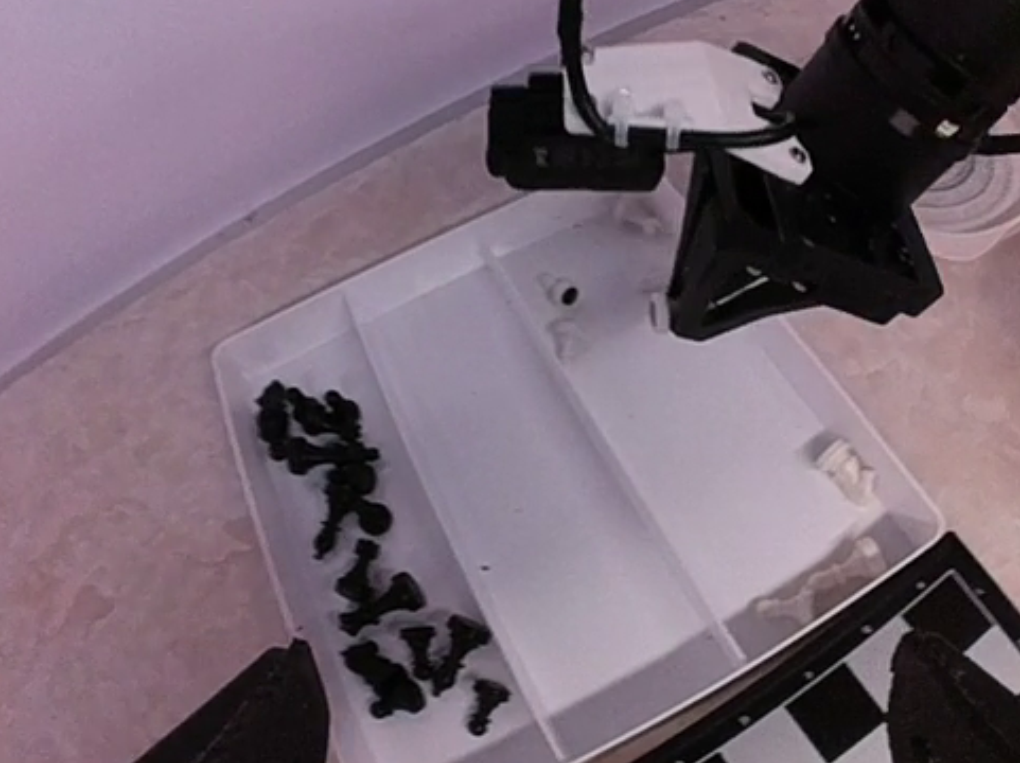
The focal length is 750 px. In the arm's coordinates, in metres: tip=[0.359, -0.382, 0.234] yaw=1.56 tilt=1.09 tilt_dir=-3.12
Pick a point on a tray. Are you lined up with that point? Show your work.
Tray: at (603, 486)
Where the gripper would land if it went straight down: (637, 759)
Offset right in the image: about -0.012 m
Offset up in the image: about 0.126 m
Image right, in the arm's axes = (cos(yaw), sin(yaw)) = (cos(1.56), sin(1.56)) = (0.011, 1.000)
Image up, in the arm's axes = (-sin(yaw), cos(yaw)) = (-1.000, 0.011)
Move = offset right * image right + offset up * image up = -0.012 * (0.011, 1.000) + 0.126 * (-1.000, 0.011) = (-0.126, -0.011) m
Goal = tip + move = (0.359, -0.382) + (-0.126, -0.011) = (0.233, -0.393) m
Distance to move = sqrt((-0.126)^2 + (-0.011)^2) = 0.126 m
Lined up (within 0.02 m)? 0.126 >= 0.02, so no
